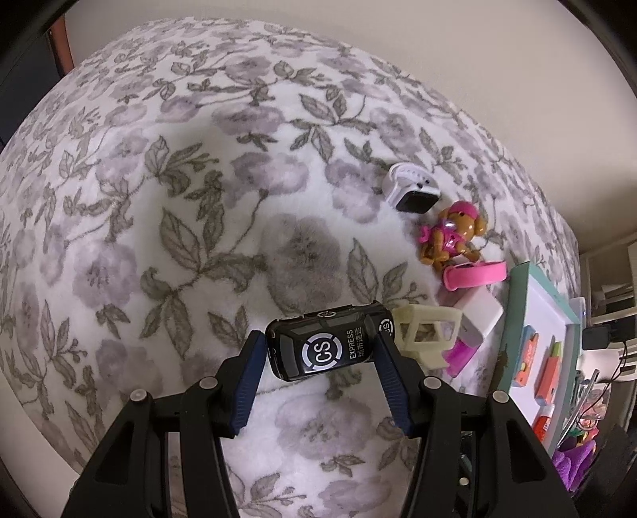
**Is it the case that the point at (338, 281) is closer to the camera than the glossy black toy car near (327, 347)? Answer yes or no.**
No

**what is distance of the point at (133, 269) to the camera
[millimeters] No need to be exact. Tell me briefly.**
Approximately 145mm.

**Is it more than 410mm from the camera to the point at (491, 335)? Answer yes or no.**
No

**How much depth separates the point at (392, 179) from the point at (353, 112)? [millimeters] No need to be exact. Tell me briefly.**
Looks like 38mm.

**What's the distance from my viewpoint to the point at (438, 439)? [millimeters] No need to be exact. Tell me briefly.**
Estimated at 49mm.

**How far into the scene is the point at (368, 167), counting from the camera? [millimeters] No need to be exact. Tell me briefly.**
210mm from the camera.

**Distance of the point at (353, 112) relative to the glossy black toy car near (327, 347)? [millimeters] No need to be exact. Tell me briefly.**
Roughly 247mm in a straight line.

